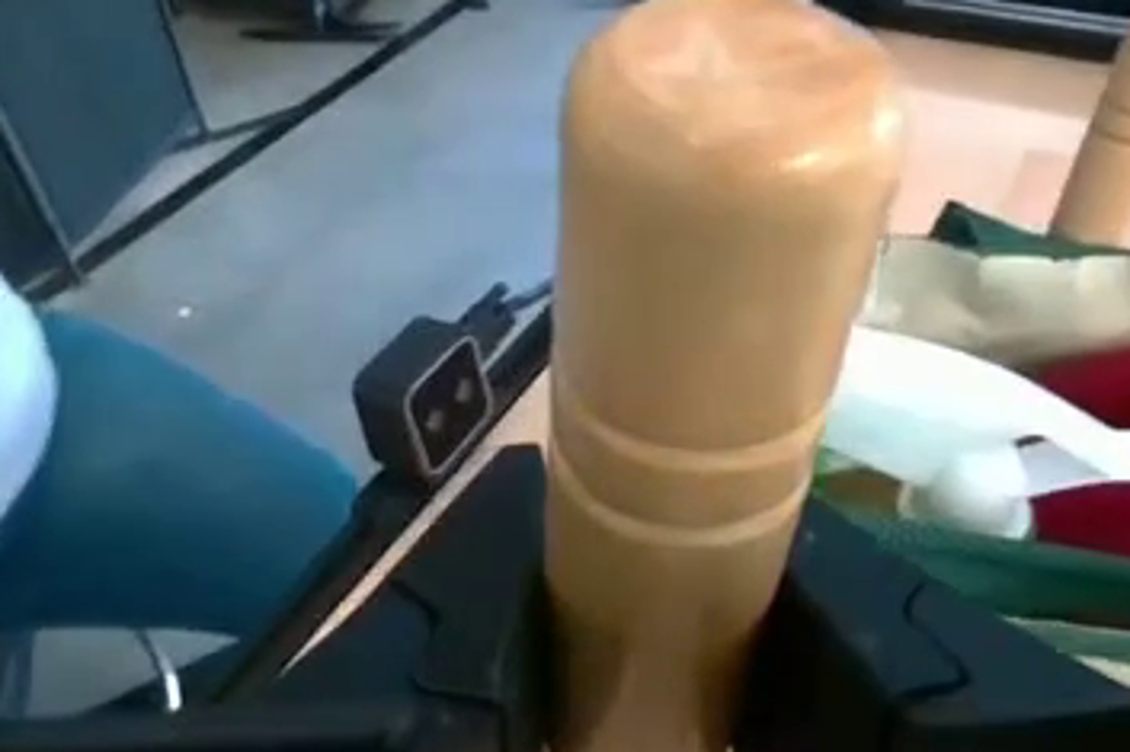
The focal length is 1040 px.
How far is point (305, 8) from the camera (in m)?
2.72
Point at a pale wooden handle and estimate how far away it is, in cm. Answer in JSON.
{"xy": [728, 148], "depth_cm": 5.4}
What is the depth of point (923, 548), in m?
0.21
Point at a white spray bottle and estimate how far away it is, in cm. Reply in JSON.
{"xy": [933, 424], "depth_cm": 21.2}
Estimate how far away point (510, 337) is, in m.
0.45
